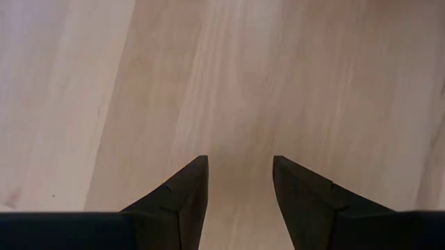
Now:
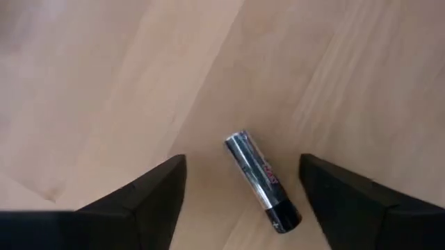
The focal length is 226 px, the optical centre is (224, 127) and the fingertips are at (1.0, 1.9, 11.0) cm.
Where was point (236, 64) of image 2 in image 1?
[137, 58]
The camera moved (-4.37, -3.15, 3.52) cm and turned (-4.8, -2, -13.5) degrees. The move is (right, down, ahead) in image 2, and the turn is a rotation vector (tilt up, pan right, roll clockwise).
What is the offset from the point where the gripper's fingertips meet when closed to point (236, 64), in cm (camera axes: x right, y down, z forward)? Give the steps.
Same point in image 1: (137, 58)
Lens distortion: small
Without the rotation = (137, 58) rotated by (4.8, 2, 13.5) degrees = (164, 20)
Parallax in x = 164 - 236 = -72 px
Pixels from centre = 164 - 224 = -60 px
Depth = (focal length * move right - pixels from centre * move ahead) / parallax = (226 * (-4.37) - (-60) * 3.52) / (-72) = (-987.62 - (-211.2)) / (-72) = -776.42 / (-72) = 10.8 cm
Right of the camera = (x - centre x) * depth / focal length = (236 - 224) * 10.8 / 226 = 0.6 cm
Down from the camera = (y - centre y) * depth / focal length = (64 - 127) * 10.8 / 226 = -3.0 cm
From the fingertips = (right, down, depth) - fingertips = (0.6, -3.0, 10.8) - (1.0, 1.9, 11.0) = (-0.4, -4.9, -0.2) cm
Between the fingers? no
